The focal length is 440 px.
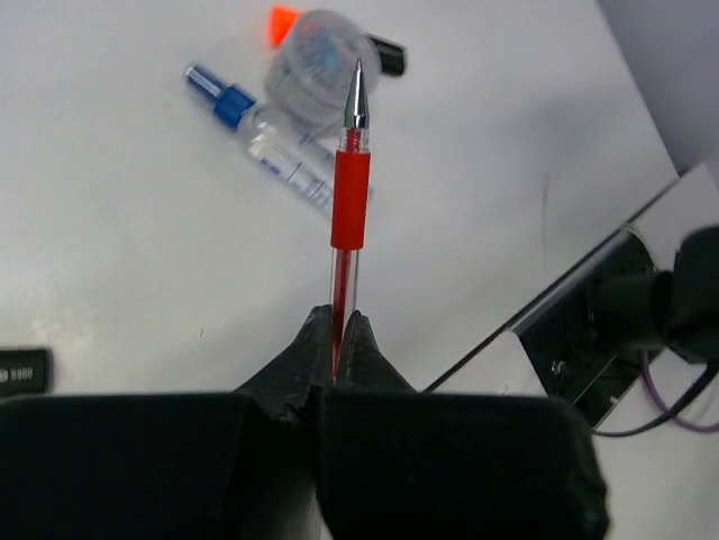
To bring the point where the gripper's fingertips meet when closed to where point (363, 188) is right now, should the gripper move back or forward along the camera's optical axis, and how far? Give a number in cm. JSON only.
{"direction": "back", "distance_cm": 2.1}

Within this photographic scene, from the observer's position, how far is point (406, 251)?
32.0 cm

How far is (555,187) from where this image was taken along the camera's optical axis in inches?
16.19

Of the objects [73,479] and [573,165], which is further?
[573,165]

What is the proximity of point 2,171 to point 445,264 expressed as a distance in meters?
0.274

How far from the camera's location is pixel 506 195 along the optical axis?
0.379 metres

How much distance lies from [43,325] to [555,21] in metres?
0.525

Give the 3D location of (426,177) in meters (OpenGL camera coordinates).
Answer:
(0.052, 0.075, -0.342)

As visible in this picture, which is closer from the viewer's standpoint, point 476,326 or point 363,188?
point 363,188

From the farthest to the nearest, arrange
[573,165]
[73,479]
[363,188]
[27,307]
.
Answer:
[573,165] > [27,307] > [363,188] > [73,479]

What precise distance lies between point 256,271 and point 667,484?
16.91 inches

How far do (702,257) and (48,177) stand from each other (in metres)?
0.407

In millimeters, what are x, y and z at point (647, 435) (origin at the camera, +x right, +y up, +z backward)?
(270, -152, -409)

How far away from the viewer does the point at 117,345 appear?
227 millimetres

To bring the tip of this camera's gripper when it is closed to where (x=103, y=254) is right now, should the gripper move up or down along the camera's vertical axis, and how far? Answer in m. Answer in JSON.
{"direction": "up", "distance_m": 0.027}

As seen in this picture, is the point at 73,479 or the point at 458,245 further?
the point at 458,245

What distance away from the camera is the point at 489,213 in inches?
14.41

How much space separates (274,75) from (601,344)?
1.110 feet

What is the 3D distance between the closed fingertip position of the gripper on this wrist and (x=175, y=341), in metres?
0.132

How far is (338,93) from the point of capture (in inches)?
10.26

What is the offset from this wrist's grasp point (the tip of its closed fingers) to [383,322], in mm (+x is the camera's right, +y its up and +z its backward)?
(22, -16, -152)

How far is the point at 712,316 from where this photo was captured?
281 mm

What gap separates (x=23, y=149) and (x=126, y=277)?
3.21 inches

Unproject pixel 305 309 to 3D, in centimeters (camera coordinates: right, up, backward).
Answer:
(-3.4, -2.3, -27.8)

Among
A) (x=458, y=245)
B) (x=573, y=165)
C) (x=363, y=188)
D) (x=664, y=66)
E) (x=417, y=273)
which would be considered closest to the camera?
(x=363, y=188)

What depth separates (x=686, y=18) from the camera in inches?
18.77

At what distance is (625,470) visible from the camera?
0.386 m
